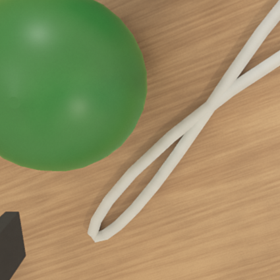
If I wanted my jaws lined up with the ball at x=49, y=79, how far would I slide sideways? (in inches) 1.6 inches to the left
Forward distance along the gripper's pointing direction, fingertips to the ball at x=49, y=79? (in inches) 0.8 inches
